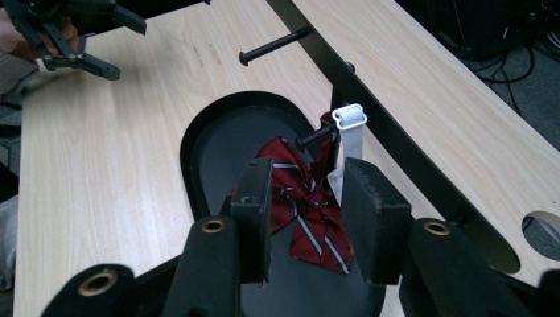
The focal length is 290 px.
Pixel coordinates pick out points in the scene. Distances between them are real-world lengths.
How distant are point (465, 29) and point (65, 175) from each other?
144.4 centimetres

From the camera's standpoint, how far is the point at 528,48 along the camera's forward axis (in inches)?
50.65

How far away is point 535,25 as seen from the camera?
1201 mm

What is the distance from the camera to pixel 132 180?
34.6 centimetres

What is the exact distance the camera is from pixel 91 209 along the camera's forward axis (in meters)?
0.330

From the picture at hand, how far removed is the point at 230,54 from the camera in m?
0.441

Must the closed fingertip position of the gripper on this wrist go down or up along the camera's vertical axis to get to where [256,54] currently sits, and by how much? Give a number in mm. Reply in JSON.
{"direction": "up", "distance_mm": 67}

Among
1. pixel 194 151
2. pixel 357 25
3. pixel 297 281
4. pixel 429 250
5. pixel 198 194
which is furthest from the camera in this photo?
pixel 357 25

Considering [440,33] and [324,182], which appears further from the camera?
[440,33]

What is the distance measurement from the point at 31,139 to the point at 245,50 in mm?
322

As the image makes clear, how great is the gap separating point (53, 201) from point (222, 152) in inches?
8.18

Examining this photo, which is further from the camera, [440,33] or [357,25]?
[440,33]

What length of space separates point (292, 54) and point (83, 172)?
12.76 inches

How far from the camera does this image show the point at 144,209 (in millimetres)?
326

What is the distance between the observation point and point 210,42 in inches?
18.02

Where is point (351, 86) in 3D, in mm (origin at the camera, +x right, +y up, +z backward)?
(38, 37, -149)

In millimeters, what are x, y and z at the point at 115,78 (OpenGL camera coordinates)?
(-199, 97, -347)

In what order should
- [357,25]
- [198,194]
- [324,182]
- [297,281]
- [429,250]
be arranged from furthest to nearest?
1. [357,25]
2. [198,194]
3. [297,281]
4. [324,182]
5. [429,250]

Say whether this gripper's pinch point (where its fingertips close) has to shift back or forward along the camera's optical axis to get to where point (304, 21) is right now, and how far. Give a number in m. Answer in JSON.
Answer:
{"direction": "forward", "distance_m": 0.053}

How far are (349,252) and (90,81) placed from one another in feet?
1.448

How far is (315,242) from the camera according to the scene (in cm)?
28.6

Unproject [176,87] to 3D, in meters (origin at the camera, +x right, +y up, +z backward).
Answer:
(-0.150, 0.102, -0.415)

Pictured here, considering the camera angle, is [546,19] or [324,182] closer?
[324,182]

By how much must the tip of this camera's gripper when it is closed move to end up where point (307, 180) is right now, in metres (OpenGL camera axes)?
(0.015, -0.012, -0.134)

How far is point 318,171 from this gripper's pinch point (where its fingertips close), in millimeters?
105

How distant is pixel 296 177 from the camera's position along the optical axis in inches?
9.80

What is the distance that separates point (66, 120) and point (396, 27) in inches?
19.96
